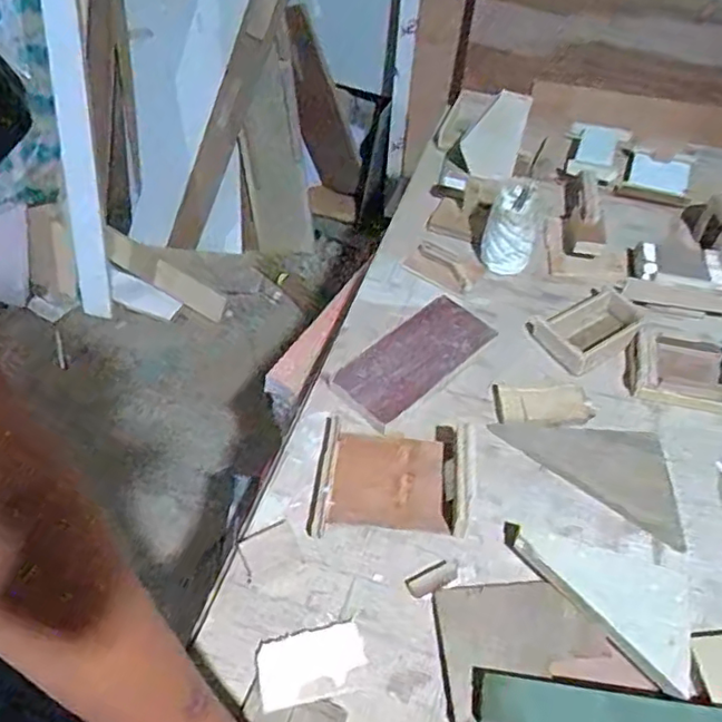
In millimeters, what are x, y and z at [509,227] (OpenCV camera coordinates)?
(186, -166, 808)

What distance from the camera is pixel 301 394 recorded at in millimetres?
843

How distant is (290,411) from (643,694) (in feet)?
1.706

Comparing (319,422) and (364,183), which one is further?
(364,183)

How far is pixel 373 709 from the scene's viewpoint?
53.4 centimetres

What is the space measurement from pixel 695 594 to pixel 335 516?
339 millimetres

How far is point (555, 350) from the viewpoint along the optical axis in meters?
0.777

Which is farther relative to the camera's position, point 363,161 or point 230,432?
point 363,161

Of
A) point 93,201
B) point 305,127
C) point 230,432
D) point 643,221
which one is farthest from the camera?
point 305,127

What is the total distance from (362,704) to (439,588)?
0.119m

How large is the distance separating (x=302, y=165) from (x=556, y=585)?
5.656 feet

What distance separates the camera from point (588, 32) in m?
1.270

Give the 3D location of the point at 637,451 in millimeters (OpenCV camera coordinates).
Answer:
(293, 96, 686)

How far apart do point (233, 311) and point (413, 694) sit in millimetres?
1479

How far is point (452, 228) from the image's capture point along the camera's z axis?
3.009 feet

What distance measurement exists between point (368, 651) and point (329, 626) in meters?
0.040

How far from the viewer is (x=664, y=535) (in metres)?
0.623

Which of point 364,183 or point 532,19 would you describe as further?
point 364,183

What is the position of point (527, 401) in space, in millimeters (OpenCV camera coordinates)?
(183, 45, 712)

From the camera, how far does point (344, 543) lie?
2.064 feet

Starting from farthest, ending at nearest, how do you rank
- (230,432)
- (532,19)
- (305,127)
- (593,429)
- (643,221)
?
(305,127), (230,432), (532,19), (643,221), (593,429)

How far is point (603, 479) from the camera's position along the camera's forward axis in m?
0.664

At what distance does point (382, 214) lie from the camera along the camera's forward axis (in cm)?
197.5
